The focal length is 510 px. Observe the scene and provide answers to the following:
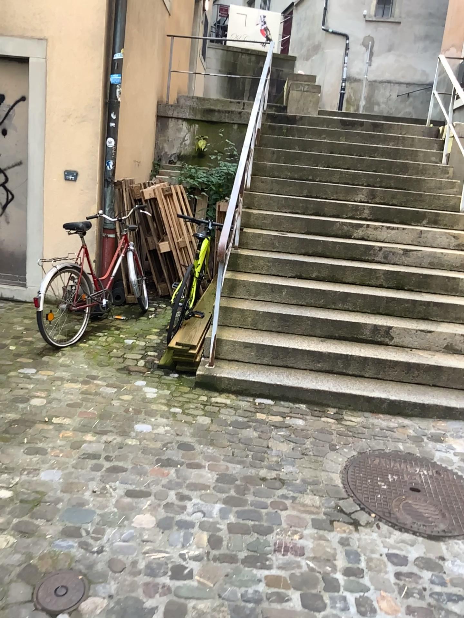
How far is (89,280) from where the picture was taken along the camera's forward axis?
4.37 m

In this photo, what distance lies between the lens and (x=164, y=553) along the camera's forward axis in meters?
2.04

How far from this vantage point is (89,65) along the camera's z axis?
448cm

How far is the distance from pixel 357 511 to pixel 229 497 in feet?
1.98

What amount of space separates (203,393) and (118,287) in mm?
1691

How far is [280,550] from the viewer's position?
2109 millimetres

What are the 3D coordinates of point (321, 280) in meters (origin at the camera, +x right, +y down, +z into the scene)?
(0.80, -0.20, 4.54)

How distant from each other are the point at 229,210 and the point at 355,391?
202 cm

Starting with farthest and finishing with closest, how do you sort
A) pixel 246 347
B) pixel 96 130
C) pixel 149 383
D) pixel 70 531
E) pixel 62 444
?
pixel 96 130 → pixel 246 347 → pixel 149 383 → pixel 62 444 → pixel 70 531

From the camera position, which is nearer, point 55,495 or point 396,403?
point 55,495

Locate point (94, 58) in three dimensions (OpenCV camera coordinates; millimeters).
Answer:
(-1191, -2129, 4473)

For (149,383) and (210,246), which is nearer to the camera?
(149,383)

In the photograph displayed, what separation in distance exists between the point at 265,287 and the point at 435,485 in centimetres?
216

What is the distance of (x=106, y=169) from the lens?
474 centimetres

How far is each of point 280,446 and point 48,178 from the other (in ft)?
10.8

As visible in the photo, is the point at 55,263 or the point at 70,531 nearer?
the point at 70,531

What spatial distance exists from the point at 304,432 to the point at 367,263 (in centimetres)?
213

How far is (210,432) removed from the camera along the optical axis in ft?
9.86

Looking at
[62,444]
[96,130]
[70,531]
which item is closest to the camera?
[70,531]

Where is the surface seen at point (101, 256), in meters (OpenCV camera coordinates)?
(-1.20, -0.43, 4.76)

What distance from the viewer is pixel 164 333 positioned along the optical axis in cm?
385

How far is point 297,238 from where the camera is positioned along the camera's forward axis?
4.88 metres

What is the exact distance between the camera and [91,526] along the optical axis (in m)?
2.14
